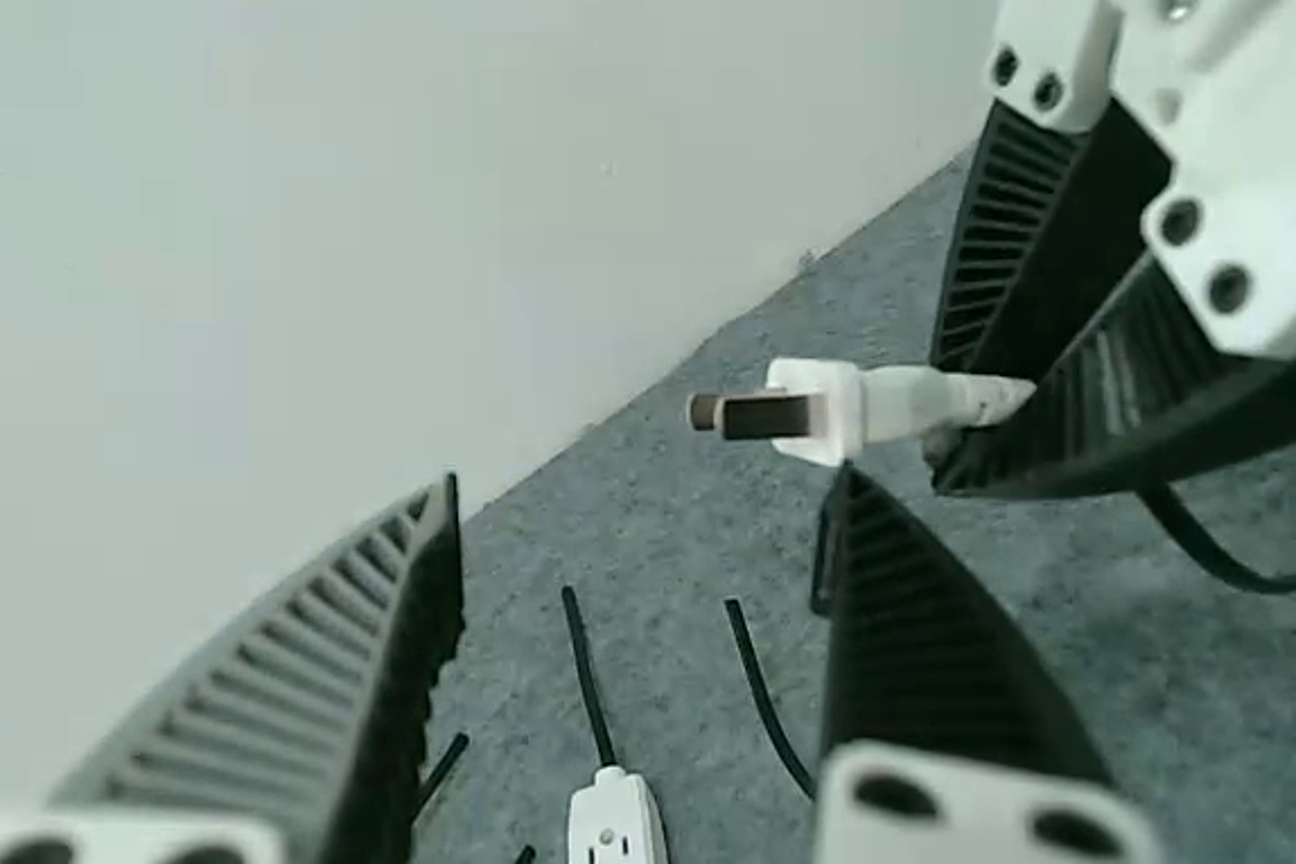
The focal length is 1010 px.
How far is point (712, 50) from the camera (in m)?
0.623
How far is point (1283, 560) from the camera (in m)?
0.337
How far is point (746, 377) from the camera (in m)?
0.596
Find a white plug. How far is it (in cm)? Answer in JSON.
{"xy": [615, 829], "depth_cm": 34.1}
